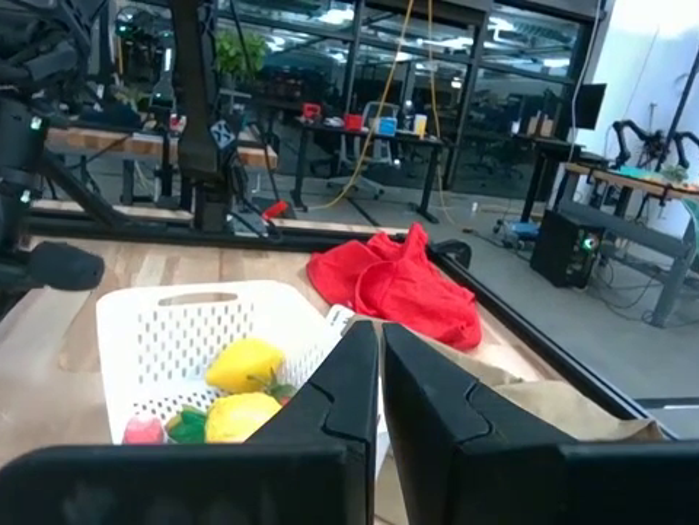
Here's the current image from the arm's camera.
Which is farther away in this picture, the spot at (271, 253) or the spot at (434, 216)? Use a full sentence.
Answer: Measured from the camera, the farther of the spot at (271, 253) and the spot at (434, 216) is the spot at (434, 216).
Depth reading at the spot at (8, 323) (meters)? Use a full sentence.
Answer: Seen from the camera, the spot at (8, 323) lies at a depth of 0.43m.
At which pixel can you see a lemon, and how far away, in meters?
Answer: (245, 363), 0.37m
